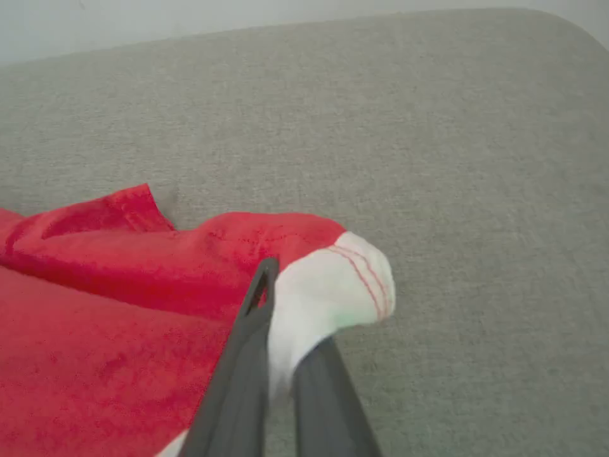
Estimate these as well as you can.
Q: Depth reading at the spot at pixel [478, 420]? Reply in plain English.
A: In camera coordinates, the spot at pixel [478, 420] has a depth of 13.6 cm.
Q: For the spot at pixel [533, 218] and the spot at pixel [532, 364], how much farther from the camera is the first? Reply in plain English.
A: Along the optical axis, the spot at pixel [533, 218] is offset behind the spot at pixel [532, 364] by 3.8 cm.
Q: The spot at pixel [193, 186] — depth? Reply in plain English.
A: The z-distance from the camera to the spot at pixel [193, 186] is 18.9 cm.
